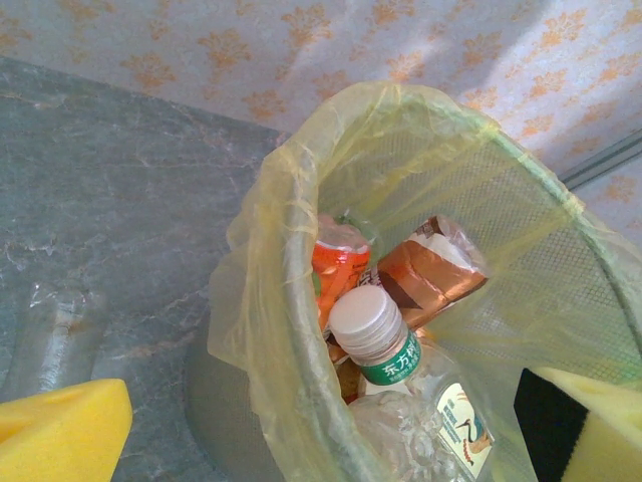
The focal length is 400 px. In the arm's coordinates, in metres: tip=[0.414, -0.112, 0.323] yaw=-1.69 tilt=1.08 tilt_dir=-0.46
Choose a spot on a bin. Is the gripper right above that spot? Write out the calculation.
Bin: pixel (393, 153)
Spot straight below the gripper: (128, 446)
Error right in the image ≈ 0.097 m
Error up in the image ≈ 0.171 m
Image right, in the arm's axes = (cos(yaw), sin(yaw)) = (cos(-1.69), sin(-1.69)) = (-0.119, -0.993)
Image up, in the arm's axes = (-sin(yaw), cos(yaw)) = (0.993, -0.119)
Move = error right × image right + error up × image up = 0.097 × (-0.119, -0.993) + 0.171 × (0.993, -0.119) = (0.158, -0.117) m
New position = tip + move = (0.414, -0.112) + (0.158, -0.117) = (0.572, -0.229) m
Length of the move = √(0.158² + (-0.117)²) = 0.197 m
Lined up (within 0.02 m)? 0.197 ≥ 0.02, so no
